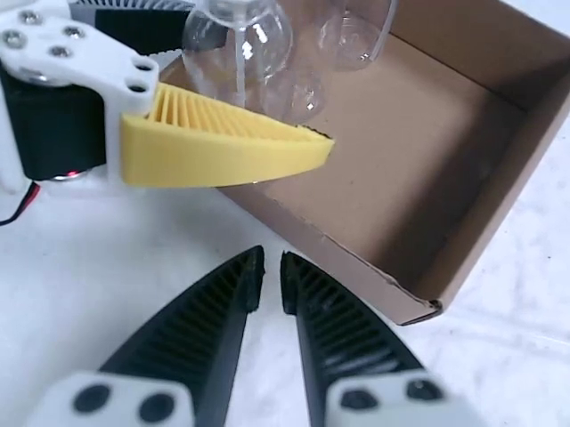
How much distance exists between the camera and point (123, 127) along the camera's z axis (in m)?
0.098

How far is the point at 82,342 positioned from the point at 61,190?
0.106 meters

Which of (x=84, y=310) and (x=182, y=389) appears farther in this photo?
(x=84, y=310)

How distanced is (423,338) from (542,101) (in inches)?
5.98

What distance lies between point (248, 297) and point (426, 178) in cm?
14.2

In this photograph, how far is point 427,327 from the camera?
0.655 feet

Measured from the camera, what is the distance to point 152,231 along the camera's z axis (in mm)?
213

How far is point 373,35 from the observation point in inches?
9.76

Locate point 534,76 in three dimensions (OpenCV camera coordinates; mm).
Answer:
(135, -77, 226)

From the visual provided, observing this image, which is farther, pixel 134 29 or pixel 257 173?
pixel 134 29

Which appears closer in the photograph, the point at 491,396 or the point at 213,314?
the point at 213,314

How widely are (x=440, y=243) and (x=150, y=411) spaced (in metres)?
0.178

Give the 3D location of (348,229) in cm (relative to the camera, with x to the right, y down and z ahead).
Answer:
(3.0, 0.8, 21.7)

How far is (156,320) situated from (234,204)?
130mm

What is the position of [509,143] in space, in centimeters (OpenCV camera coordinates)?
(12.9, -4.2, 24.0)

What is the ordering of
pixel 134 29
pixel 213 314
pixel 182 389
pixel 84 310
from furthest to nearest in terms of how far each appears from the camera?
1. pixel 84 310
2. pixel 134 29
3. pixel 213 314
4. pixel 182 389

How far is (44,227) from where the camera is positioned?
0.212 m

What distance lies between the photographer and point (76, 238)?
21.0 cm

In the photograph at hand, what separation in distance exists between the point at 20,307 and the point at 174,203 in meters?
0.089

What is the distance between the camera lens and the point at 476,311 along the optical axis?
20.3cm

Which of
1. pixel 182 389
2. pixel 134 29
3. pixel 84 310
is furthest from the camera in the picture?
pixel 84 310

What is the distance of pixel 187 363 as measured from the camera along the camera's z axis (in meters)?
0.086

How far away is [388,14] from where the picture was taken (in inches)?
9.53
